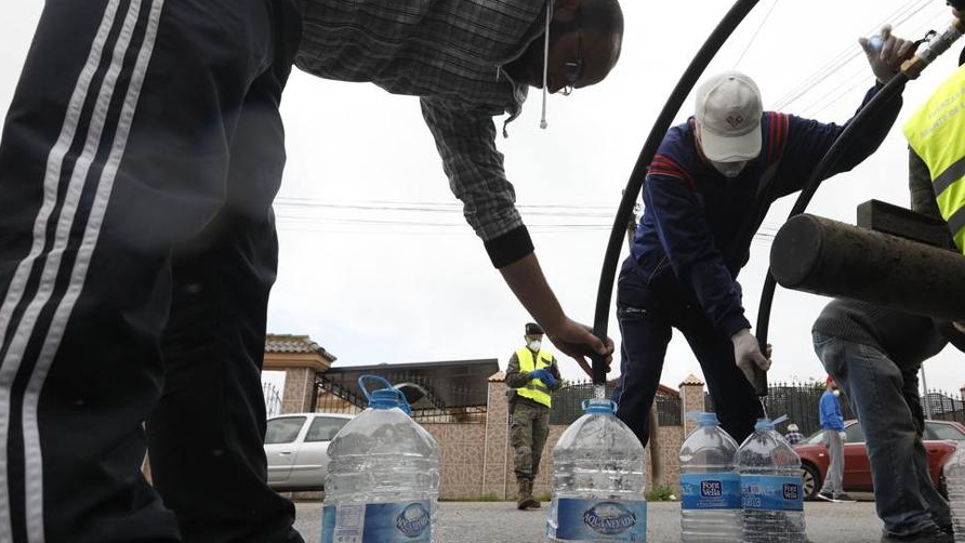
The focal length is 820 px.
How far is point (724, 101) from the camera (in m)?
1.749
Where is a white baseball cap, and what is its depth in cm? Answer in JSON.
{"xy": [729, 117], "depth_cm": 174.6}
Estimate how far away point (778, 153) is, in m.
1.861
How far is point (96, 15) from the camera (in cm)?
69.2
